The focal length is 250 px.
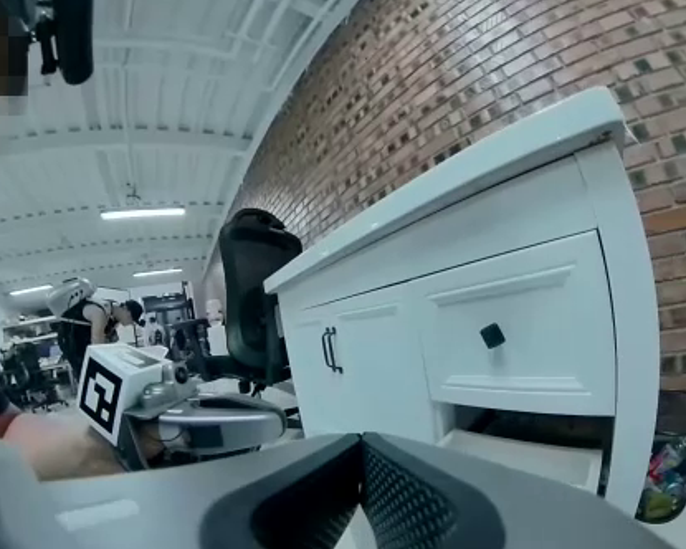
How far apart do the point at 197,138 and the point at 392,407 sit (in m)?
3.266

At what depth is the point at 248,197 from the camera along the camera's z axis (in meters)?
2.801

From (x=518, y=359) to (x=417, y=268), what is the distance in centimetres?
21.5

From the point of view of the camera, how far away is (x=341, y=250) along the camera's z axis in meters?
0.543

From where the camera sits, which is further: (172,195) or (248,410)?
(172,195)

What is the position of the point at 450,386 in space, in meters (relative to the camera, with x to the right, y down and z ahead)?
(0.177, 0.181, 0.360)

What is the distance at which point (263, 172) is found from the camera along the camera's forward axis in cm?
235.7

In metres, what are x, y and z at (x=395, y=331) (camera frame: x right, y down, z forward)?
(0.102, 0.109, 0.460)

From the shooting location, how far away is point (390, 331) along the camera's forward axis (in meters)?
0.472

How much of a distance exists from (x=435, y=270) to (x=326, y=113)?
145.4cm

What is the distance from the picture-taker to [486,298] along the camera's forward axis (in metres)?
0.312

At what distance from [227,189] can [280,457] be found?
4.256 m

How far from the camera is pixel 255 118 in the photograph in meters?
2.528

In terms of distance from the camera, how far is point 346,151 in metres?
1.297

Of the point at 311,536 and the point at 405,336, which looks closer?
the point at 311,536

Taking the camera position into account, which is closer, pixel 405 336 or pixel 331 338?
pixel 405 336

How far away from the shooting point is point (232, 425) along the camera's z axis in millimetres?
168
